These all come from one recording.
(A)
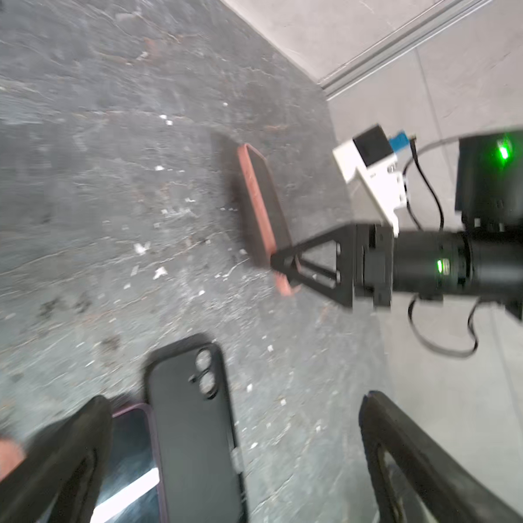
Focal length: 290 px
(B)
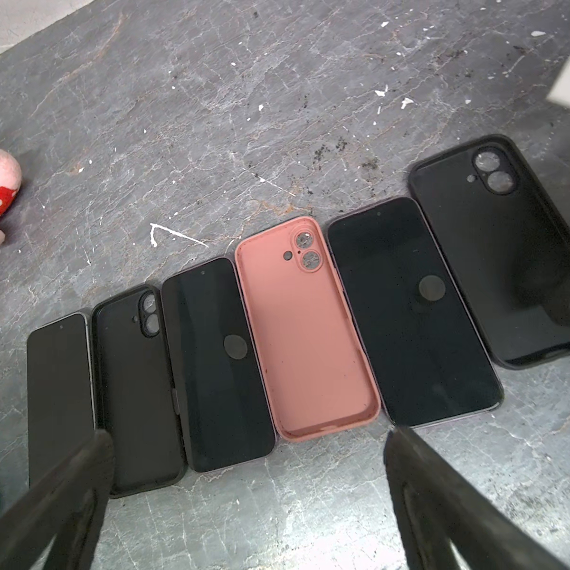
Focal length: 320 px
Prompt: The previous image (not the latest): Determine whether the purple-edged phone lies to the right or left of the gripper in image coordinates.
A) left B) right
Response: A) left

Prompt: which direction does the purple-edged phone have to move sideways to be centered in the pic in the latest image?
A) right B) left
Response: B) left

